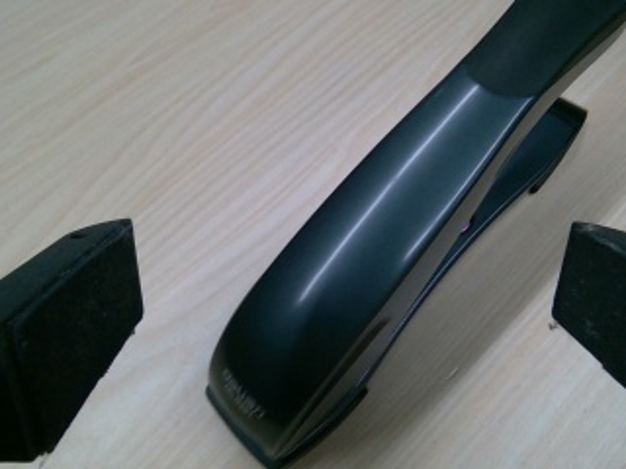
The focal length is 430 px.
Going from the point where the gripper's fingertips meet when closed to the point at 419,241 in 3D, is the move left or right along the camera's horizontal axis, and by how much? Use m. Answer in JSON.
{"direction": "right", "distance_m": 0.020}

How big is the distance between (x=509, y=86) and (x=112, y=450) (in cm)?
21.2

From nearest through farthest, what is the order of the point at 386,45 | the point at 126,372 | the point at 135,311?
the point at 135,311 < the point at 126,372 < the point at 386,45

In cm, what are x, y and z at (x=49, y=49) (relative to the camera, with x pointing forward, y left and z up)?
(31.6, 19.5, 13.7)

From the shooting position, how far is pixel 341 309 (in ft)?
0.422

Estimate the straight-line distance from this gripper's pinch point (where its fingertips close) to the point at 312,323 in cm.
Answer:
3.3

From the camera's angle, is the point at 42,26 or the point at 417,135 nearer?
the point at 417,135

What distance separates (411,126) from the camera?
13.6 cm

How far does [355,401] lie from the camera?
0.180m

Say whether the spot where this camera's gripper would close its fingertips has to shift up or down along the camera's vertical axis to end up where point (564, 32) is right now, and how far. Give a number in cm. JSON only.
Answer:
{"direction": "up", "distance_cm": 6.5}

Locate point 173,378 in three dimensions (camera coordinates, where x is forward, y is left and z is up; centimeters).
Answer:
(19.7, 6.5, -6.7)

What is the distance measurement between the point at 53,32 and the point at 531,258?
0.366 meters

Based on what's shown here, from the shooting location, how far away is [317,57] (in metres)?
0.279

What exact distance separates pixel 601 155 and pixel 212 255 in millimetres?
212

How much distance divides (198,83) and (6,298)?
0.246 metres

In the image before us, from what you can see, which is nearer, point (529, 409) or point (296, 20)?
point (529, 409)

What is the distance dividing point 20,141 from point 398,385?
0.276m

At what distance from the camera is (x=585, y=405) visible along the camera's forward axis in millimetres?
171

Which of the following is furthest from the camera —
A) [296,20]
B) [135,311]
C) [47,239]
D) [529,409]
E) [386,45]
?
[296,20]

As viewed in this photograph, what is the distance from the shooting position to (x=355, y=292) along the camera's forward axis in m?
0.128

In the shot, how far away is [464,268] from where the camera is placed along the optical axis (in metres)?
0.203

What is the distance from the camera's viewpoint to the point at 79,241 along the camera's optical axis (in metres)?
0.082

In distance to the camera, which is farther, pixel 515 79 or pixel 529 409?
pixel 529 409

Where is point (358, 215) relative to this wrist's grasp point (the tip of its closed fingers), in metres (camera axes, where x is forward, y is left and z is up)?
(0.019, -0.003, 0.008)

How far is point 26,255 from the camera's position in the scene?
237 mm

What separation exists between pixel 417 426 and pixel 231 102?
21.2 cm

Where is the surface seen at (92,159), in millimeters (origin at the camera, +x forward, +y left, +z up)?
(262, 135, 46)
